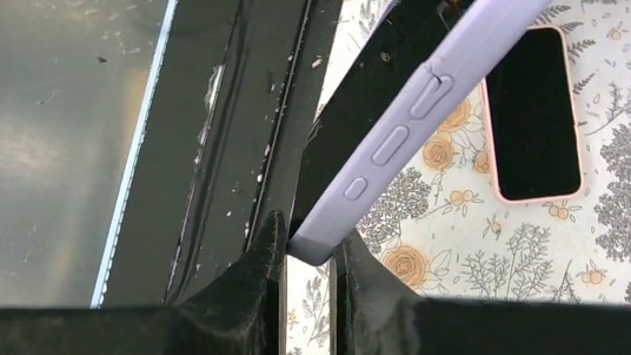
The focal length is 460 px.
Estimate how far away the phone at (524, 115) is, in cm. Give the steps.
Actual size ≈ 7.6 cm
Edge pixels: (485, 120), (574, 109)
Apparent size = √((574 - 485)² + (120 - 109)²) = 90 px
Distance from the camera = focal length · actual size / apparent size = 460 · 7.6 / 90 = 38.8 cm
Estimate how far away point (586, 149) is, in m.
0.399
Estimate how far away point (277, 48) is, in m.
0.427
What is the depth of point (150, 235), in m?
0.427
